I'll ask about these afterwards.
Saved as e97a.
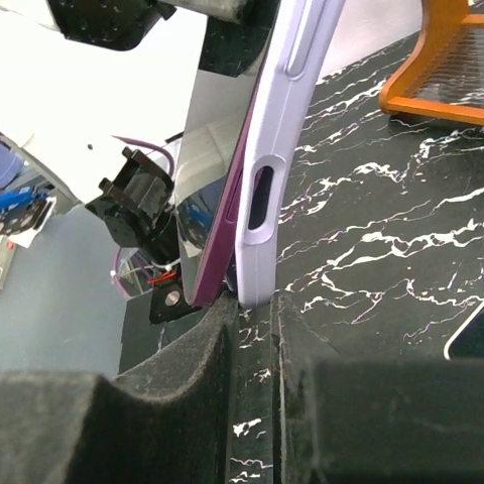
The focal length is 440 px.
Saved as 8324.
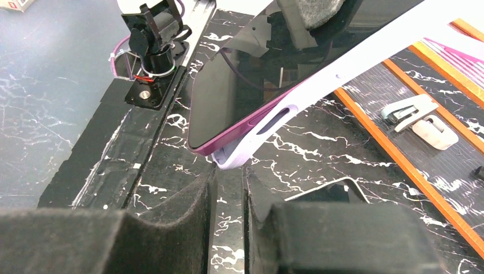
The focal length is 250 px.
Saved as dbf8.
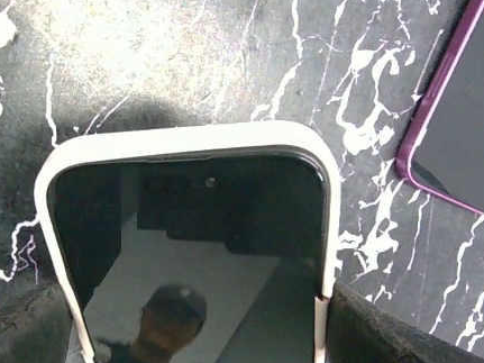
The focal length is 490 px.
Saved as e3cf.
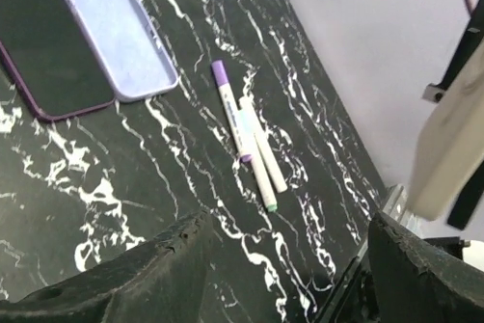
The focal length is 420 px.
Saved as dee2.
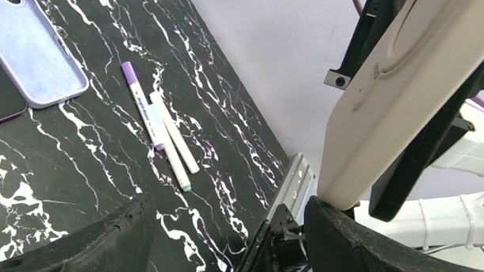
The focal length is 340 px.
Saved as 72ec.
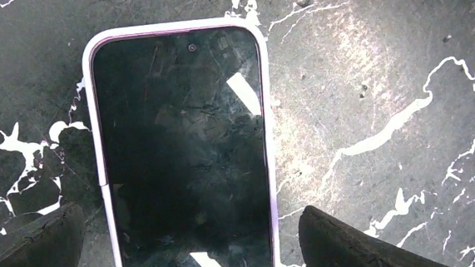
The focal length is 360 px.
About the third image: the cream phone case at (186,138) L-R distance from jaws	left: 0.2 centimeters
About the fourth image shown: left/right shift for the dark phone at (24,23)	left: 20.5 centimeters
